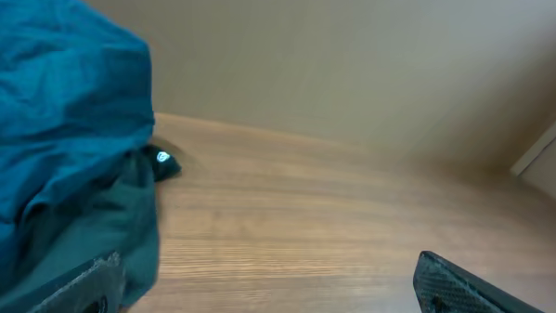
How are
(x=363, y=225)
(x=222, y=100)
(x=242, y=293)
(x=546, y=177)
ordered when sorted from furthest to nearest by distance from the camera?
(x=546, y=177) > (x=222, y=100) > (x=363, y=225) > (x=242, y=293)

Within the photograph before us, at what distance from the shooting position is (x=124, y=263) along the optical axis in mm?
259

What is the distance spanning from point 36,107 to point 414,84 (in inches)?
27.67

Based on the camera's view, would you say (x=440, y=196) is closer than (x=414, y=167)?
Yes

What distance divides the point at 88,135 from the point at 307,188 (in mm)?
325

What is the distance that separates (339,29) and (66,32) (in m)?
0.460

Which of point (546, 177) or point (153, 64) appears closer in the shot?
point (153, 64)

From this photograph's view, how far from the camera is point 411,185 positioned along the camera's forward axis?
24.96 inches

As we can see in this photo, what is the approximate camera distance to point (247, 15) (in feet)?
1.767

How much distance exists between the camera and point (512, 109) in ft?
2.697

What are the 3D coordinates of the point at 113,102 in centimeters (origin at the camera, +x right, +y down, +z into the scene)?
(-18.1, -5.9, 32.6)

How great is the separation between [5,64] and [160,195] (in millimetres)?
202

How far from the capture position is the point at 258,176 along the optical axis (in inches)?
19.13

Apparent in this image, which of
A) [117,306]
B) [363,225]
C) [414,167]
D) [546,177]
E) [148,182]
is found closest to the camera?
[117,306]

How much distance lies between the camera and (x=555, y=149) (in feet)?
2.822

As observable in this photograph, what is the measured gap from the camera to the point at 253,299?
29.1 centimetres

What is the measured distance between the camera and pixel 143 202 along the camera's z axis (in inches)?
12.10

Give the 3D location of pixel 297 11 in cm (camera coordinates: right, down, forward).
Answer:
(3.6, -26.7, 55.7)

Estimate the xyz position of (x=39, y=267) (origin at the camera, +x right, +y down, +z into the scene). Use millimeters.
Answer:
(-177, 83, 216)

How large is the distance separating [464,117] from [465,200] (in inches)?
10.19

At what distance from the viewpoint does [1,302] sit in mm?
190

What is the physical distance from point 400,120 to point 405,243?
39.1 cm

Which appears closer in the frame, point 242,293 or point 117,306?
point 117,306
